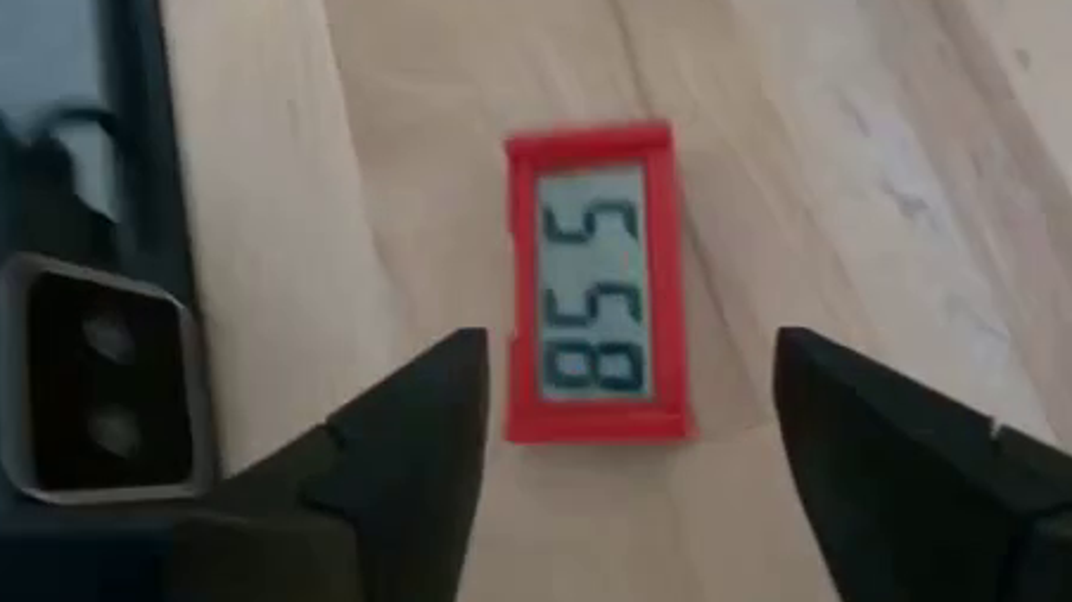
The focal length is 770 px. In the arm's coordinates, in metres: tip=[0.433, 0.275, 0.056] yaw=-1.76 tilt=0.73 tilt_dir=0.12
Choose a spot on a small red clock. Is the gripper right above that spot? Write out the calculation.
Small red clock: pixel (596, 344)
Going straight down, the gripper lands at: (658, 380)
Offset right in the picture ≈ -0.010 m
Offset up in the picture ≈ 0.006 m
Picture right, in the arm's axes = (cos(yaw), sin(yaw)) = (cos(-1.76), sin(-1.76)) = (-0.188, -0.982)
Picture up, in the arm's axes = (-sin(yaw), cos(yaw)) = (0.982, -0.188)
Move = offset right * picture right + offset up * picture up = -0.010 * (-0.188, -0.982) + 0.006 * (0.982, -0.188) = (0.008, 0.009) m
Target = tip + move = (0.433, 0.275) + (0.008, 0.009) = (0.441, 0.284) m
Length of the move = sqrt(0.008^2 + 0.009^2) = 0.012 m
Lined up (within 0.02 m)? 0.012 < 0.02, so yes
